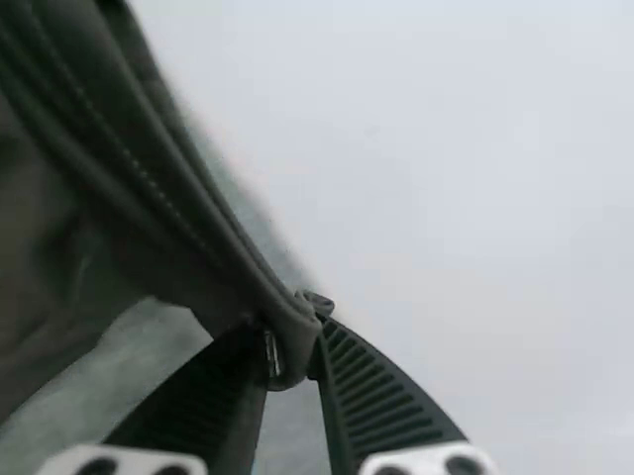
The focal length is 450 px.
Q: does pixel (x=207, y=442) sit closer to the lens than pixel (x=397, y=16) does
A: Yes.
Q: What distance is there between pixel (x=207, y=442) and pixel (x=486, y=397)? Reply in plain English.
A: My estimate is 320 millimetres.
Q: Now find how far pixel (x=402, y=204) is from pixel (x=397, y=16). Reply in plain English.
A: About 118 millimetres apart.
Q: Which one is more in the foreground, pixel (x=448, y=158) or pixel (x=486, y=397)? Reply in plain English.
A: Pixel (x=448, y=158) is closer to the camera.
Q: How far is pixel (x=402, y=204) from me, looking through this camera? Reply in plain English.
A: I'd say 307 millimetres.
